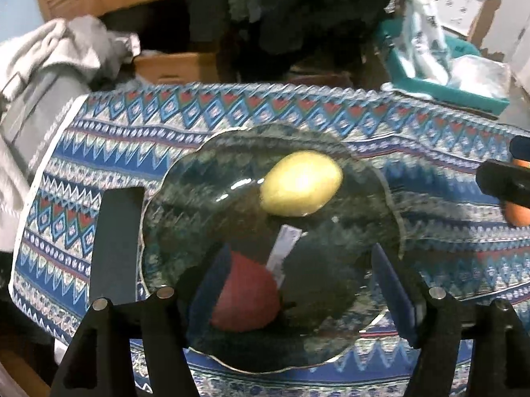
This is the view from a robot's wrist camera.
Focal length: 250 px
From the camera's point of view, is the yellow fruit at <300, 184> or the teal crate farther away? teal crate
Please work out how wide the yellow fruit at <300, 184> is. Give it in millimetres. 78
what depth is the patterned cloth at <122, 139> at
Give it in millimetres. 290
